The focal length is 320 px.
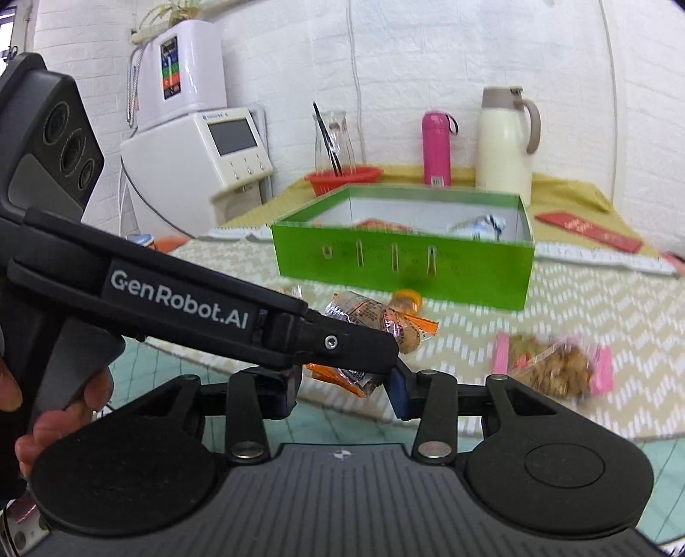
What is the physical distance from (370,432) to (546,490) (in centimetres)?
15.3

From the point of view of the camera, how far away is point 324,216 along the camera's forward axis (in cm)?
46.1

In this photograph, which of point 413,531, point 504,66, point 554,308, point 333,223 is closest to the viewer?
point 413,531

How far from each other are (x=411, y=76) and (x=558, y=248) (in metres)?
0.539

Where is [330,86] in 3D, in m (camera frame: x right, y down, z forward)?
(-0.032, -0.505, 0.732)

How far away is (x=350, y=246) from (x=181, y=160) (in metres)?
0.646

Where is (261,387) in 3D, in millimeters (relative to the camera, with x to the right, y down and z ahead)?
(-25, 33, 90)

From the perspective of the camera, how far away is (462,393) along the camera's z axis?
82mm

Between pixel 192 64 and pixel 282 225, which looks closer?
pixel 282 225

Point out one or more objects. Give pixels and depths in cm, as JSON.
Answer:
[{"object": "pink-edged nut packet", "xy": [552, 364], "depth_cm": 17.5}]

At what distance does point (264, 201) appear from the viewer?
954 mm

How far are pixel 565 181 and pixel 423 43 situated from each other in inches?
18.62

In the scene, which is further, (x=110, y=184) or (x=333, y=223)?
(x=110, y=184)

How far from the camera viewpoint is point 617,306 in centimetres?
24.7

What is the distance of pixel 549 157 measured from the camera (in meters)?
0.608

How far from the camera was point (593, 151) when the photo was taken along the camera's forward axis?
1.793ft

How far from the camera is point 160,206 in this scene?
2.704 ft

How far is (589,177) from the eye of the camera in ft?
1.903
